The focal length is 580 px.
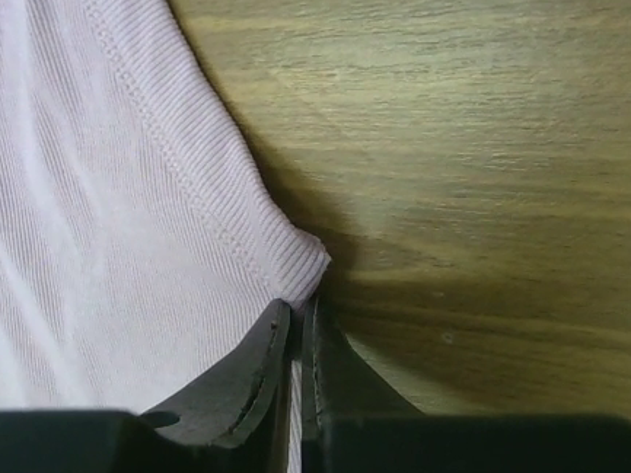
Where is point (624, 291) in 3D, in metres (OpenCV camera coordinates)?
(0.061, 0.011, 0.112)

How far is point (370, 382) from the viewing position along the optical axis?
9.0 centimetres

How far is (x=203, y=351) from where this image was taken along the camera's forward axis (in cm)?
17.5

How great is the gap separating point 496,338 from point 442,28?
0.07 m

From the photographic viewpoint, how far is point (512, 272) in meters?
0.12

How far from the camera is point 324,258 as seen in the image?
14.0 centimetres

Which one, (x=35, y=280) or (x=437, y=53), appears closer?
(x=437, y=53)

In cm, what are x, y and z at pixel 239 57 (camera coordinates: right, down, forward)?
(-1.9, -4.5, 14.5)

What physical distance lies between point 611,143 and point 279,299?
0.08 meters

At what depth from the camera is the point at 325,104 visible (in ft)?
0.45

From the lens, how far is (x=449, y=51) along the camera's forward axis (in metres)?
0.12

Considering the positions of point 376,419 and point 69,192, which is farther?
point 69,192

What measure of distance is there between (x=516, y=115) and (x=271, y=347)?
0.216 ft

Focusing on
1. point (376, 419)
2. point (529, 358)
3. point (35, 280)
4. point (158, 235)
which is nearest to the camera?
point (376, 419)

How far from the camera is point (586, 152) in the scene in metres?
0.11

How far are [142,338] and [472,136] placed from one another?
126mm

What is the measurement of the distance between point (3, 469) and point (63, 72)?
165 millimetres

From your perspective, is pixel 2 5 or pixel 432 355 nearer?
pixel 432 355

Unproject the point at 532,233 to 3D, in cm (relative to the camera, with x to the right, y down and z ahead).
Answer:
(4.5, -0.1, 11.9)

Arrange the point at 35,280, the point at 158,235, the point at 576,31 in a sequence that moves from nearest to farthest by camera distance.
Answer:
the point at 576,31 → the point at 158,235 → the point at 35,280

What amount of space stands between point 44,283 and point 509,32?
0.17m

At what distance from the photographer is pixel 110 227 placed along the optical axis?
18.1 centimetres

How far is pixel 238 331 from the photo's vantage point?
6.49 inches
